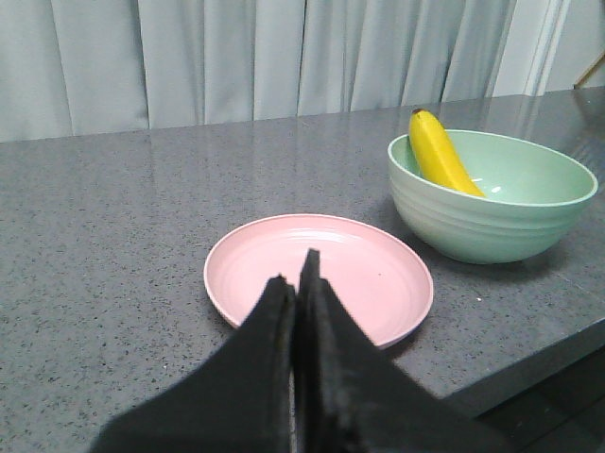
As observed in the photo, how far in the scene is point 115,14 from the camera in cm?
69.2

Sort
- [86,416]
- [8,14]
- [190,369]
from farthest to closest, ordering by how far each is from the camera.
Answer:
1. [8,14]
2. [190,369]
3. [86,416]

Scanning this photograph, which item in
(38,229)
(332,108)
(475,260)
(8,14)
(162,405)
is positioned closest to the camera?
(162,405)

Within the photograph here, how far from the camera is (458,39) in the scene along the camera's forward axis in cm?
104.4

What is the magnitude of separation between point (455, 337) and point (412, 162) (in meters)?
0.227

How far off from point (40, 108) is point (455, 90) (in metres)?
0.869

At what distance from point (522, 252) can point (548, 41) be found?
911 mm

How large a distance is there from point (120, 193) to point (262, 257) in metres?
0.227

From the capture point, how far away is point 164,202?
0.551 meters

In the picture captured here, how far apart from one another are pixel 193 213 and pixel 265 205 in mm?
86

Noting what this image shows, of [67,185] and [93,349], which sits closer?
[93,349]

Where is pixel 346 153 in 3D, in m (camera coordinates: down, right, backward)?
(-0.084, 0.069, -0.742)

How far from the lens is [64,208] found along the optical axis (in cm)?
52.6

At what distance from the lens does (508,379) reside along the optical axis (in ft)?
1.169

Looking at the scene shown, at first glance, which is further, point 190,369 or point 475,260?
point 475,260

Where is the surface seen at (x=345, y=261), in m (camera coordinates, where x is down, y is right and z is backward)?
(0.055, 0.041, -0.451)

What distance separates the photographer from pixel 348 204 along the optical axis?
0.580 meters

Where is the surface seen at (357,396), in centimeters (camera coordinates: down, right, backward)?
(2.7, 0.8, -6.6)

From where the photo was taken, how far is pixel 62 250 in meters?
0.450

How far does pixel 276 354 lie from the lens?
0.277 ft

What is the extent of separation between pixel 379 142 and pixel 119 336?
568 mm

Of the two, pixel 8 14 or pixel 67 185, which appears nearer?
pixel 67 185

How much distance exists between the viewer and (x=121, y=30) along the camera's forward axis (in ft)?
2.310
